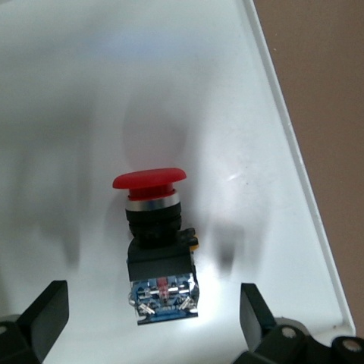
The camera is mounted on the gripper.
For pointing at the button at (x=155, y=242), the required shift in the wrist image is up.
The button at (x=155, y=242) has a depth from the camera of 151 mm.
